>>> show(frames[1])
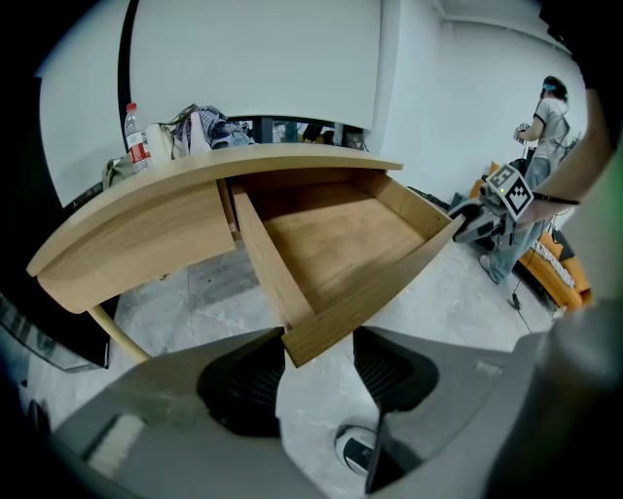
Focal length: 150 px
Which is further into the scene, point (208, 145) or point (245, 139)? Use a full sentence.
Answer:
When point (208, 145) and point (245, 139) are compared by camera distance, the farther is point (245, 139).
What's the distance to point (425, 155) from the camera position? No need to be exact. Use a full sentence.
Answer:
The depth of point (425, 155) is 1.38 m.
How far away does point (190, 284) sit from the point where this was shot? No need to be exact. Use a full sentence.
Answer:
Point (190, 284) lies at roughly 0.49 m from the camera.
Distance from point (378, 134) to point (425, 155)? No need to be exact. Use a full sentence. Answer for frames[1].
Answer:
A straight line from point (425, 155) to point (378, 134) would be 0.94 m long.
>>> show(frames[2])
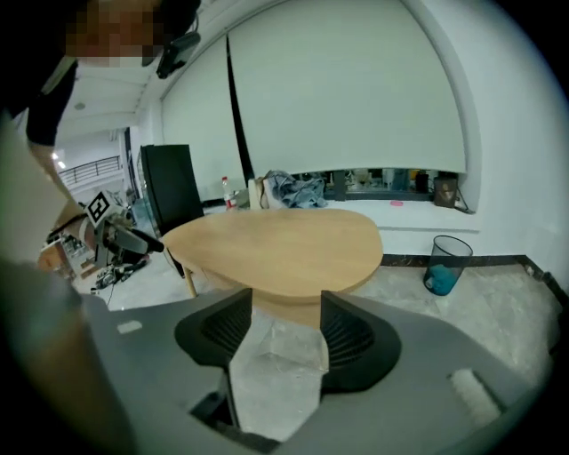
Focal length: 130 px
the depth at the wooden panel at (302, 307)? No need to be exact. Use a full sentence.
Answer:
Seen from the camera, the wooden panel at (302, 307) lies at a depth of 0.19 m.
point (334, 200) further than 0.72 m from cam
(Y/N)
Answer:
Y
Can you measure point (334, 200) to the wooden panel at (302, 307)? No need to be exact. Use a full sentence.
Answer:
As the crow flies, point (334, 200) to the wooden panel at (302, 307) is 0.93 m.
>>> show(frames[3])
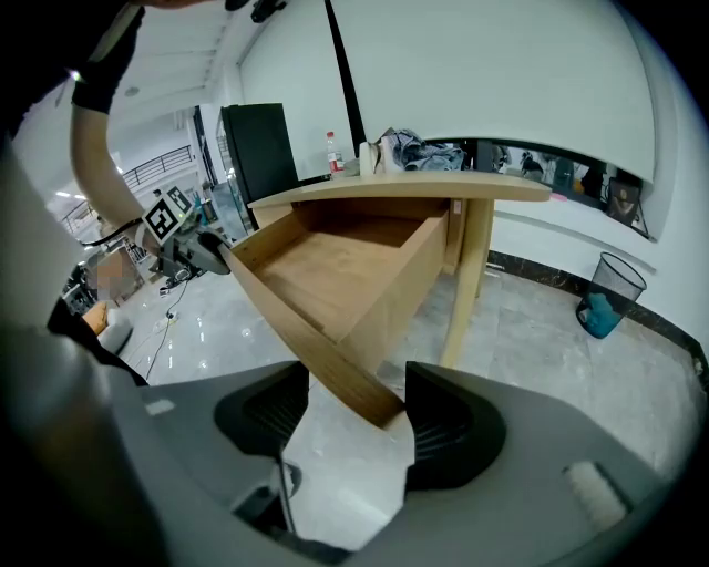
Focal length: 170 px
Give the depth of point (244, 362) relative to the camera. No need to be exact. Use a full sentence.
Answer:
Relative to the camera, point (244, 362) sits at a depth of 0.49 m.
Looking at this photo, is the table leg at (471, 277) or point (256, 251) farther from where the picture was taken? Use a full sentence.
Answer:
Measured from the camera, the farther of the table leg at (471, 277) and point (256, 251) is point (256, 251).
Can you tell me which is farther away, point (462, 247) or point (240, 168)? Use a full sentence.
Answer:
Seen from the camera, of point (462, 247) and point (240, 168) the further one is point (240, 168).
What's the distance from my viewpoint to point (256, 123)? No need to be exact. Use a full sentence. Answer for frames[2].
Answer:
As far as I can tell, point (256, 123) is 0.98 m from the camera.
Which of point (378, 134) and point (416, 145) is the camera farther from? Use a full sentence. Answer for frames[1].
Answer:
Comparing point (416, 145) and point (378, 134), the more distant object is point (416, 145).
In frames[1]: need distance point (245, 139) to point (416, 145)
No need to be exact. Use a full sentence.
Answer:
Going straight from point (245, 139) to point (416, 145) covers 1.74 m.
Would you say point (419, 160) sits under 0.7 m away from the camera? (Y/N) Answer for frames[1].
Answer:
N
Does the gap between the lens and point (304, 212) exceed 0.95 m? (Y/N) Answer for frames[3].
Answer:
N
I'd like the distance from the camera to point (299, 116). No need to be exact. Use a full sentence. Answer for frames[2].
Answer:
Along the camera's viewing axis, point (299, 116) is 0.82 m out.
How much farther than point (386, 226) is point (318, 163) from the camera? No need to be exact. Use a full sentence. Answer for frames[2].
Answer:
Point (318, 163) is farther from the camera than point (386, 226) by 0.25 m.
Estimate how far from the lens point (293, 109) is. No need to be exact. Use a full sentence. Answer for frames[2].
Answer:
Point (293, 109) lies at roughly 0.81 m from the camera.
